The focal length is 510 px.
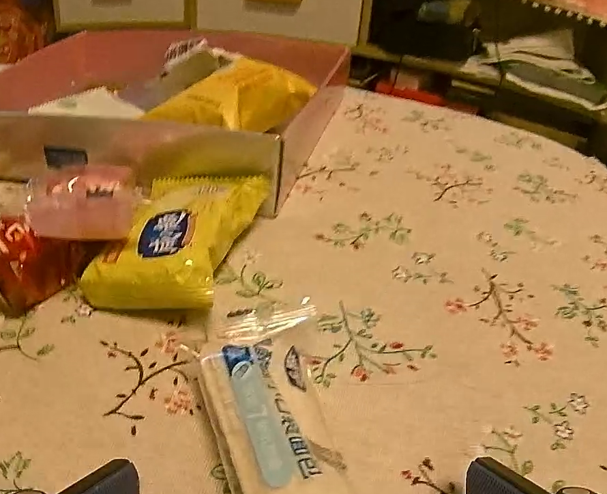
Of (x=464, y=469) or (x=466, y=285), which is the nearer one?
(x=464, y=469)

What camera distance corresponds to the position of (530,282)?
0.24m

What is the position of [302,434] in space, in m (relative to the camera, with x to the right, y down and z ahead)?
(0.000, 0.053, 0.137)

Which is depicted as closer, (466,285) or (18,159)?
(466,285)

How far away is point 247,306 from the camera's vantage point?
21.2 cm

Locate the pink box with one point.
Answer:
(143, 143)

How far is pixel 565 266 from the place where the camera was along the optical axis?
0.26m

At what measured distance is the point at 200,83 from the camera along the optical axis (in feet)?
0.97

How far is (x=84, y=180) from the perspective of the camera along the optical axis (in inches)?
7.54

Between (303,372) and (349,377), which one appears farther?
(349,377)

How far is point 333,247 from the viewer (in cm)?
25.1

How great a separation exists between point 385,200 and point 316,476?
19.3 cm

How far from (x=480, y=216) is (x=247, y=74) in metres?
0.17

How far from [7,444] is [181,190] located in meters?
0.14

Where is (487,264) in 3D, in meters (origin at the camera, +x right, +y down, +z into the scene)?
(0.096, 0.006, 0.254)

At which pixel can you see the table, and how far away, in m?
(511, 263), 0.256 m

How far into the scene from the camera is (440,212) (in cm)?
28.9

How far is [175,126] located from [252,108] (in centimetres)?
6.8

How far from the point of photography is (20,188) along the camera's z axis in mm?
282
